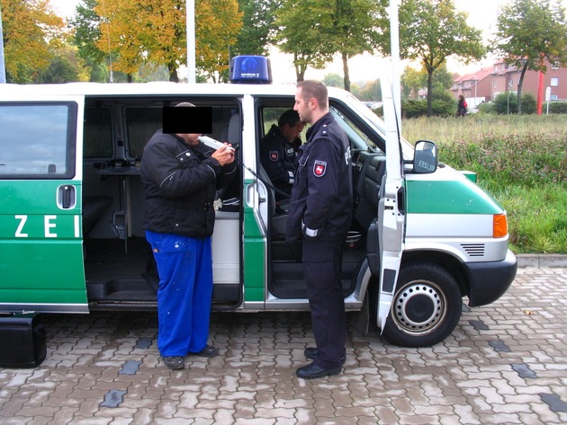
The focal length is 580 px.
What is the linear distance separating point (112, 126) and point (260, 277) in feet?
7.90

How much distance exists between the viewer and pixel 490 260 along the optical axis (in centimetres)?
438

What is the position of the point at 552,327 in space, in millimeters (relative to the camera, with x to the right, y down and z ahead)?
(2388, 1024, 5148)

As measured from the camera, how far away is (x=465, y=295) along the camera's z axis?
4578 millimetres

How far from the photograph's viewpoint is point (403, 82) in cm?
6256

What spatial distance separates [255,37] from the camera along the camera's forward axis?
3378 cm

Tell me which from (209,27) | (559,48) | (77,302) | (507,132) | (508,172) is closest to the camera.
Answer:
(77,302)

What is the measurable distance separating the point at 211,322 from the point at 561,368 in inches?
113

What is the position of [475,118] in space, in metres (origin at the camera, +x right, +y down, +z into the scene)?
(5.46, -2.69, 16.47)

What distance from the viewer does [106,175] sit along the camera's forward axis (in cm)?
584

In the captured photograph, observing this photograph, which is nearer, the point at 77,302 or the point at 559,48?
the point at 77,302

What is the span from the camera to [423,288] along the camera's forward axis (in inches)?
175

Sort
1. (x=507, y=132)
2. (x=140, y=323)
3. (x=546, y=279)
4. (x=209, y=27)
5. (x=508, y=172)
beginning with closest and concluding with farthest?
(x=140, y=323) < (x=546, y=279) < (x=508, y=172) < (x=507, y=132) < (x=209, y=27)

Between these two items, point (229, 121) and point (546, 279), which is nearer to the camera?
point (229, 121)

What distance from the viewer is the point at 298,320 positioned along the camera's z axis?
17.3 ft

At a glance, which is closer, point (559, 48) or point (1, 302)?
point (1, 302)

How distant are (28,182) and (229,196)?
1.54 meters

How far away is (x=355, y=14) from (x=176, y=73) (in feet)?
24.5

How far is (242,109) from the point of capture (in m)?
4.31

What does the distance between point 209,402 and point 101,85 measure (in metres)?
2.40

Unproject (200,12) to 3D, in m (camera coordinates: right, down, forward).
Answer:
(-3.00, -7.22, 20.84)

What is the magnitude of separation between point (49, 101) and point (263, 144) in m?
1.82

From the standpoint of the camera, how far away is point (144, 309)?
4.48 metres
